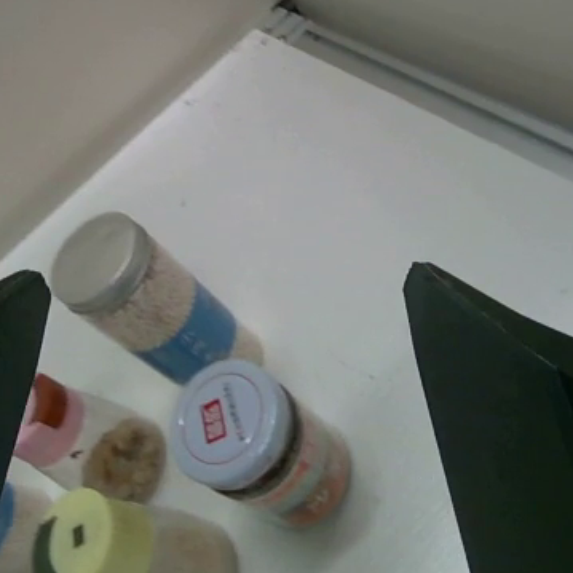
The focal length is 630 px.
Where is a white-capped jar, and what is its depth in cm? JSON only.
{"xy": [245, 438], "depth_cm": 28.8}
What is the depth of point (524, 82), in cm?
45.9
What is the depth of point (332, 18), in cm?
64.4
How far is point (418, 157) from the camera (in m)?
0.466
